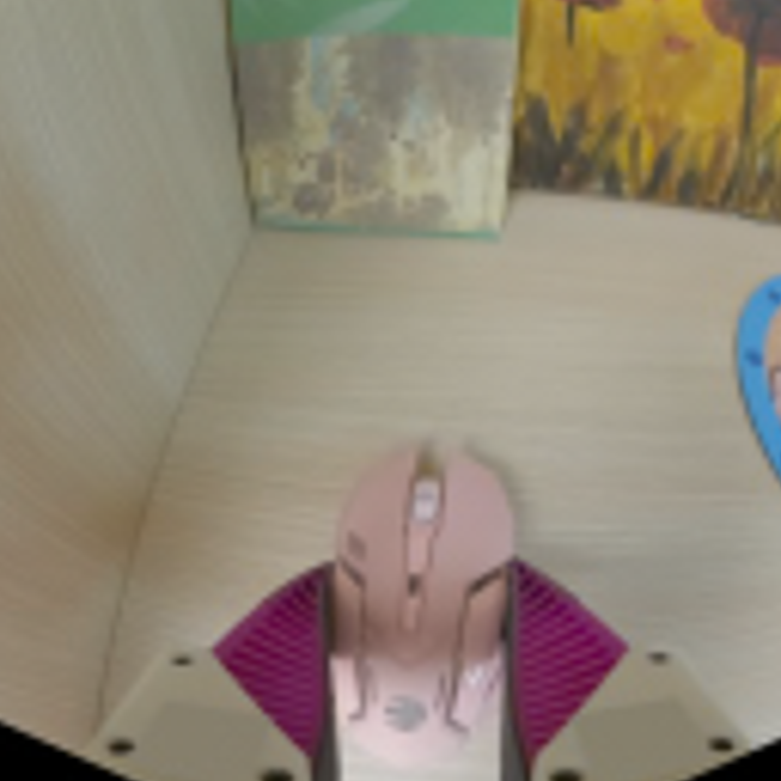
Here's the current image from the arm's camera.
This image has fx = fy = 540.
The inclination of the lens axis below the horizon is 56 deg.
